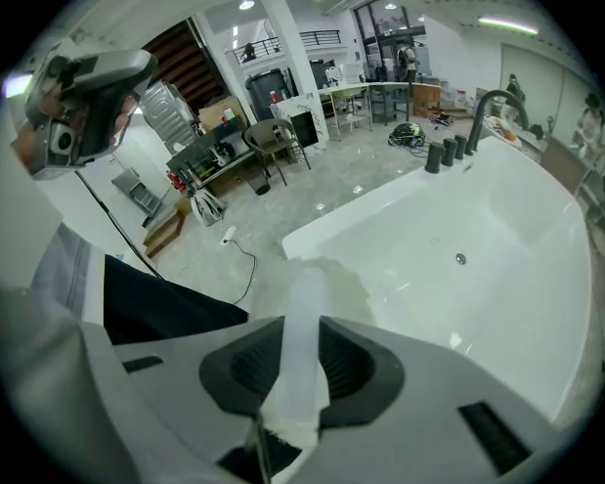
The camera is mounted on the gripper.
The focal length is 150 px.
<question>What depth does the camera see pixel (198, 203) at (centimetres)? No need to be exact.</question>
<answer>140 centimetres</answer>
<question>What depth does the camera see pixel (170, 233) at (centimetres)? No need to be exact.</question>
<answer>173 centimetres</answer>
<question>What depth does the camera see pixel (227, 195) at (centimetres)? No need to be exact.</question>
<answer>196 centimetres</answer>
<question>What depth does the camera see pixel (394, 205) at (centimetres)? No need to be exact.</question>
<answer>31 centimetres</answer>
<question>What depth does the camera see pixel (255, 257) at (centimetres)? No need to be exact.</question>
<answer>112 centimetres</answer>
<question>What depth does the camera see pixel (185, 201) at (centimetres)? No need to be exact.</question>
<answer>189 centimetres</answer>
